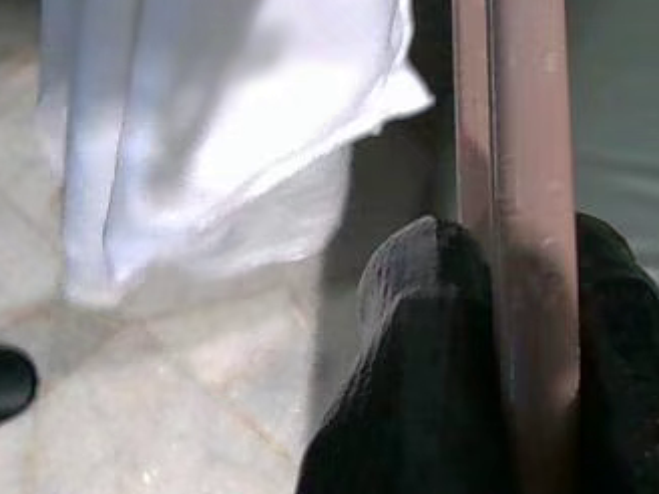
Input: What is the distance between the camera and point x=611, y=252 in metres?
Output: About 0.076 m
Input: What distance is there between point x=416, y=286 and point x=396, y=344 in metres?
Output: About 0.008 m
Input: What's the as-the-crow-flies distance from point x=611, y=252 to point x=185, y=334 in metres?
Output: About 0.700 m
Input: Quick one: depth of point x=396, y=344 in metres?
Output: About 0.069 m
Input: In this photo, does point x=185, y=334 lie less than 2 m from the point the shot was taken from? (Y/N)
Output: Y
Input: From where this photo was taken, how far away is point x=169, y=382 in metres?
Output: About 0.746 m
